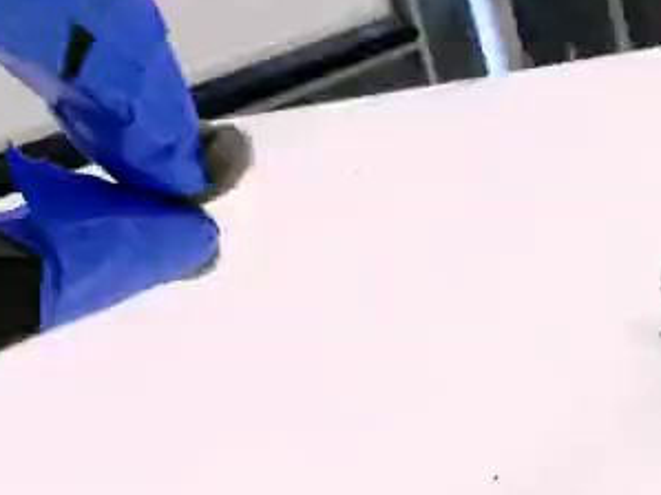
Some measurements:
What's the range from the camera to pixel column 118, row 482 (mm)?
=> 180
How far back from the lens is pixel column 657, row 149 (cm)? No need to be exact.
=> 29
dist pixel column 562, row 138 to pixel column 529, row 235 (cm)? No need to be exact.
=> 10
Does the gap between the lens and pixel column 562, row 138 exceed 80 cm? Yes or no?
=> No.
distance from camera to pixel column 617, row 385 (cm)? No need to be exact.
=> 16
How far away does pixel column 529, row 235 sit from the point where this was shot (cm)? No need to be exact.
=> 25
